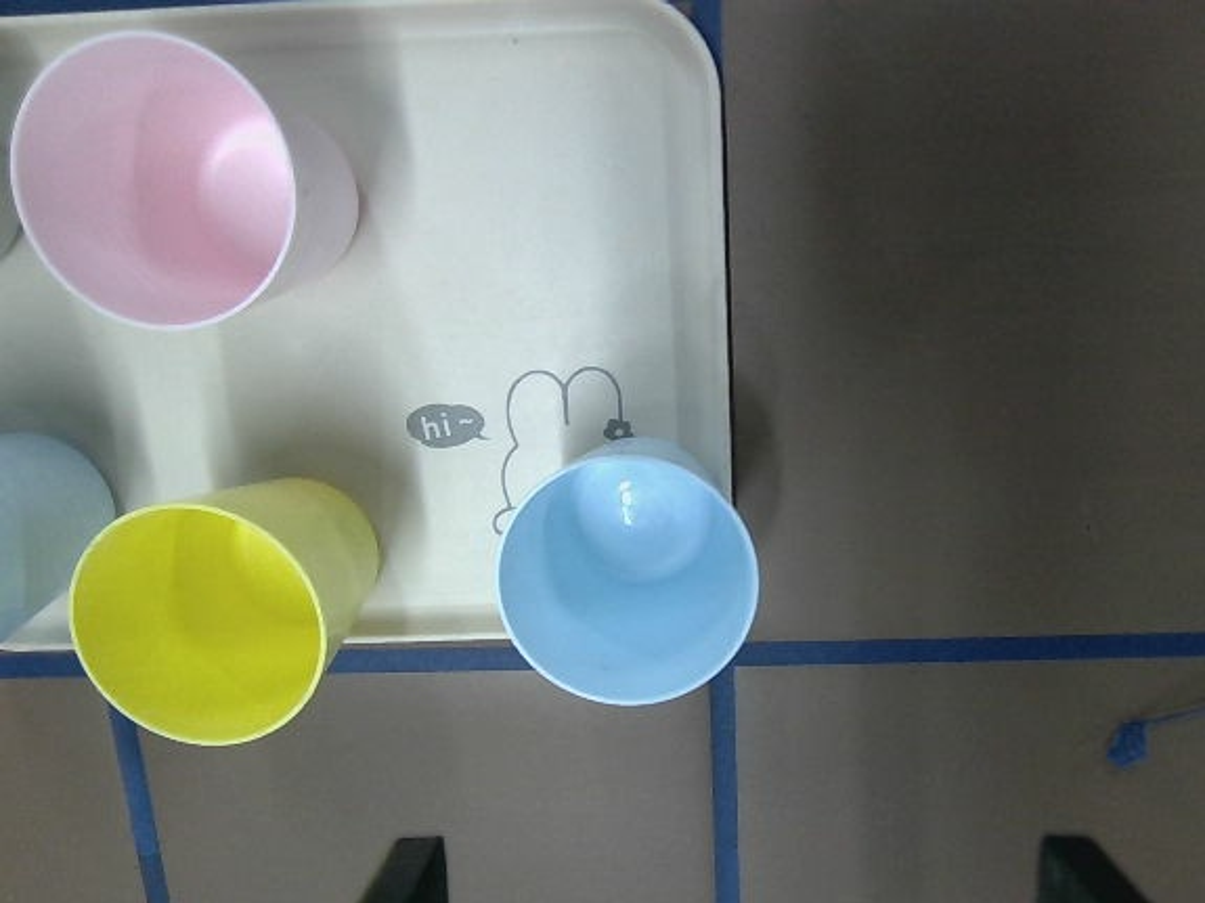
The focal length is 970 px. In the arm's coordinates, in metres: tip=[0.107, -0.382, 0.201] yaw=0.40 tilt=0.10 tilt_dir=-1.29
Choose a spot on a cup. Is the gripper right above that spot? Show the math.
Cup: pixel (216, 602)
Where the gripper would land: (724, 590)
Gap right in the image: about -0.175 m
Gap up in the image: about -0.010 m
Image right, in the arm's axes = (cos(yaw), sin(yaw)) = (cos(0.40), sin(0.40)) = (0.921, 0.389)
Image up, in the arm's axes = (-sin(yaw), cos(yaw)) = (-0.389, 0.921)
Move = gap right * image right + gap up * image up = -0.175 * (0.921, 0.389) + (-0.010) * (-0.389, 0.921) = (-0.157, -0.077) m
New position = tip + move = (0.107, -0.382) + (-0.157, -0.077) = (-0.050, -0.459) m
Distance to move = sqrt((-0.157)^2 + (-0.077)^2) = 0.175 m
Lined up (within 0.02 m)? 0.175 >= 0.02, so no
